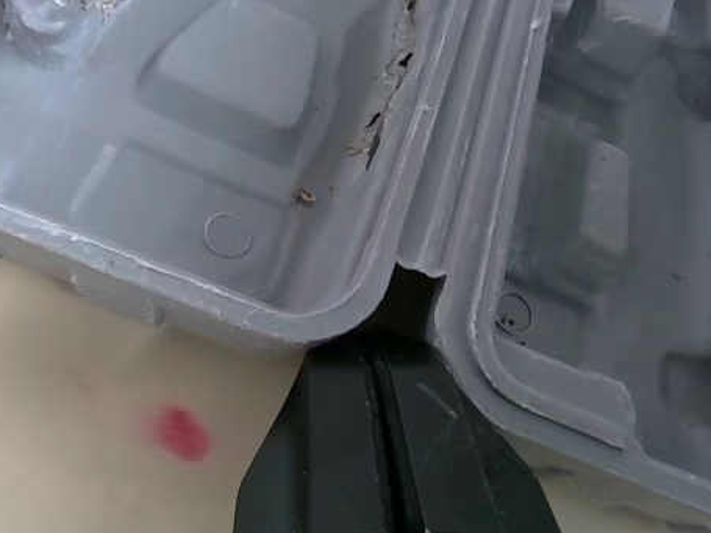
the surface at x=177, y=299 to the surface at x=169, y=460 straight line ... 3 cm
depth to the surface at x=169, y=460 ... 9 cm
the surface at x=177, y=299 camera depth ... 8 cm
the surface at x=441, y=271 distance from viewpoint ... 8 cm
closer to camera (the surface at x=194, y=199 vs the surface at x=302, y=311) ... the surface at x=302, y=311
